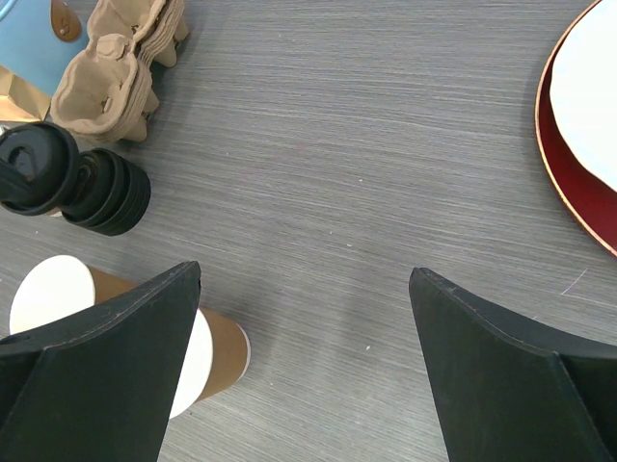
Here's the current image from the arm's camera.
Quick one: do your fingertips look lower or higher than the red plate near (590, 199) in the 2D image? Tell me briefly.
The fingertips are lower in the 2D image.
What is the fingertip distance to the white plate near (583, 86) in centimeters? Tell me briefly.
The fingertips are 28.5 cm from the white plate near (583, 86).
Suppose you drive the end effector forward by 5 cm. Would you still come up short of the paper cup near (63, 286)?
Yes
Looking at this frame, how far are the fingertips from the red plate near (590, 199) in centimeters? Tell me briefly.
That's about 25.1 cm.
